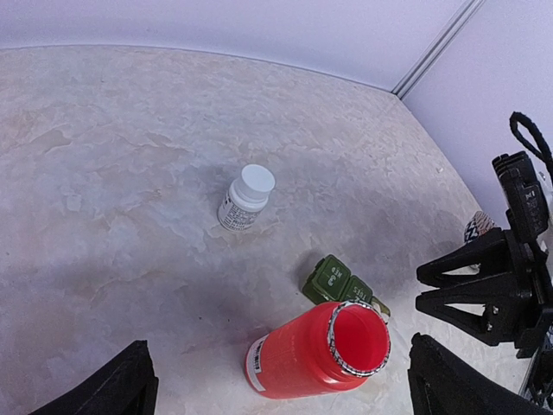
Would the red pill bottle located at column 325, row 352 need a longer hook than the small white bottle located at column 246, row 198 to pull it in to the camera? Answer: no
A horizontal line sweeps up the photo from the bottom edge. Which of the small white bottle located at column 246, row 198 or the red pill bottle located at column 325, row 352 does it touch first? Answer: the red pill bottle
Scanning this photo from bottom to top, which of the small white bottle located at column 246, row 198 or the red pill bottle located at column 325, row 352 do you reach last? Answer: the small white bottle
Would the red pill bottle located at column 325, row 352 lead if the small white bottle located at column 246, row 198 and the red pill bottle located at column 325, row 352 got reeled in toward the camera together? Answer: yes
